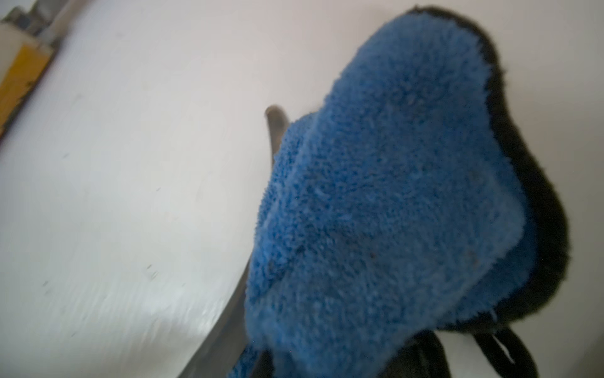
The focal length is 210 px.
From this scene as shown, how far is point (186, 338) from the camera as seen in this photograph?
0.113 metres

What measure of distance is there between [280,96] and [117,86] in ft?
0.333

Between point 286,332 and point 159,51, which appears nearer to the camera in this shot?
point 286,332

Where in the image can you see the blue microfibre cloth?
(391,212)

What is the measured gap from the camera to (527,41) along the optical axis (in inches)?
4.72

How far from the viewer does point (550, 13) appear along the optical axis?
12.1 centimetres

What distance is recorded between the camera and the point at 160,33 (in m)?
0.130

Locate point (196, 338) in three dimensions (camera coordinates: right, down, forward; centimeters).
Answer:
(-5.9, 7.6, 11.2)

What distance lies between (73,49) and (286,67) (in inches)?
5.36

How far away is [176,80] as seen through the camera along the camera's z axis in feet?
0.415

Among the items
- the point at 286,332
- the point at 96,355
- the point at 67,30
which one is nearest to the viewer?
the point at 286,332

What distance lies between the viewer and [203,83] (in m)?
0.125

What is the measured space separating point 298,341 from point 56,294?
5.89 inches

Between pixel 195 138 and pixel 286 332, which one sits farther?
pixel 195 138

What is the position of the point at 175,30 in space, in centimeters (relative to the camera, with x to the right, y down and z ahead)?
(-8.1, -8.8, 12.9)

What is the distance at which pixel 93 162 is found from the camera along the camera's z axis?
12.5 cm

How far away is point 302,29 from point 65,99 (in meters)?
0.151

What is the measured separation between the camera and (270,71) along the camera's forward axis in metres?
0.124
